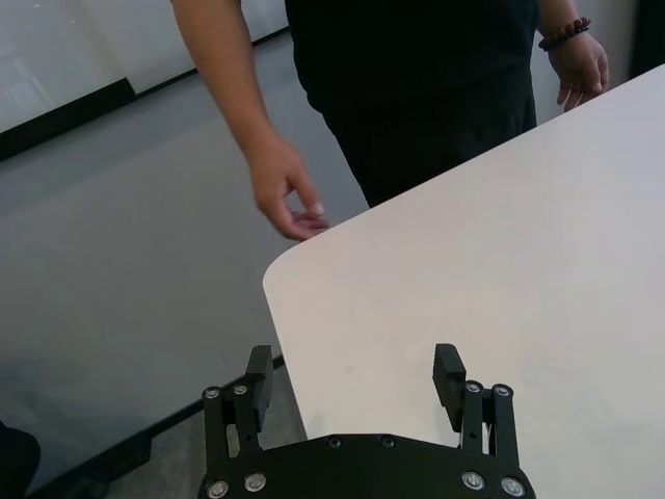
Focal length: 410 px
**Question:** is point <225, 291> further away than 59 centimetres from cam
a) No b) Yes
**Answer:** b)

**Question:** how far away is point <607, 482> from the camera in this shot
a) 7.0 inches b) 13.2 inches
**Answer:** a)

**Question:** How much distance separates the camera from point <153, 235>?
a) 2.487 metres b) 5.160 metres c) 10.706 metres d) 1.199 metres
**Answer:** d)

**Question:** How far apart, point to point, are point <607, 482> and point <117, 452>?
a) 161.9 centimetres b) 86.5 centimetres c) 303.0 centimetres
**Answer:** a)

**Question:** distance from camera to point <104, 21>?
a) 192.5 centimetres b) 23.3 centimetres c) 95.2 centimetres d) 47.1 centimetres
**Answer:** c)

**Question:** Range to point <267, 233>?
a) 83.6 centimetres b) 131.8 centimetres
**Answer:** b)

